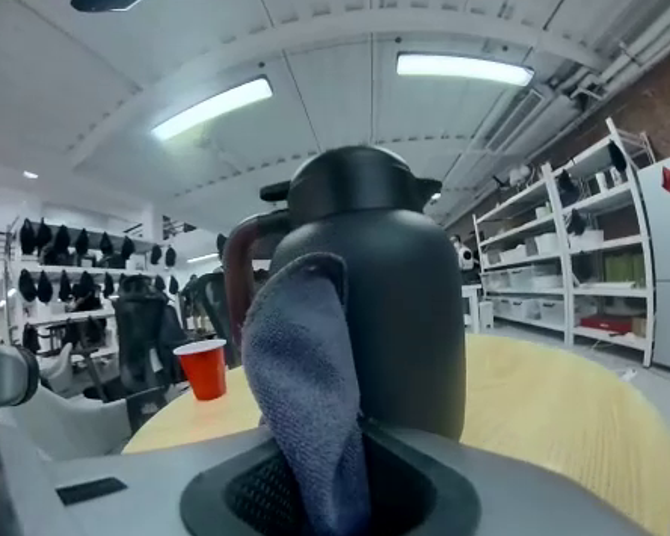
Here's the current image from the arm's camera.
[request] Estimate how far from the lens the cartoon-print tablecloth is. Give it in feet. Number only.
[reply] Cartoon-print tablecloth not visible
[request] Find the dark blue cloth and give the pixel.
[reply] [307, 402]
